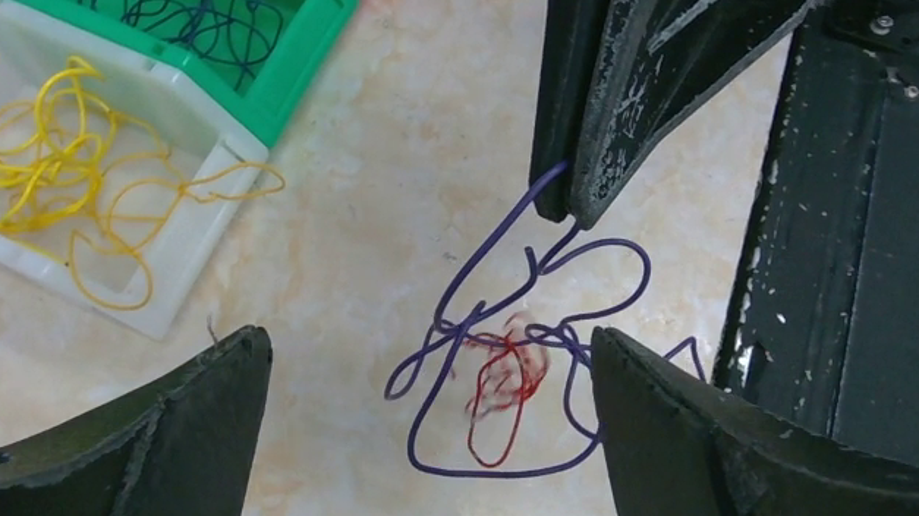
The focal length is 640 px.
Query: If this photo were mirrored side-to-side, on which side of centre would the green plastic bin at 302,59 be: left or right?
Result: right
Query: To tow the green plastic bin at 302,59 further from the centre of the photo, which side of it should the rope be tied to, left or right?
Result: left
